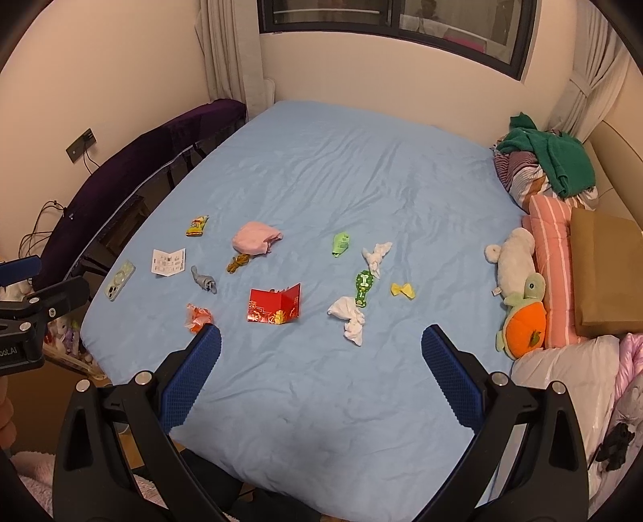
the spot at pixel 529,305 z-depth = 50.4cm
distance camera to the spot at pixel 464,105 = 100.6cm
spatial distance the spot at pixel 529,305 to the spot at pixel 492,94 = 114.3cm
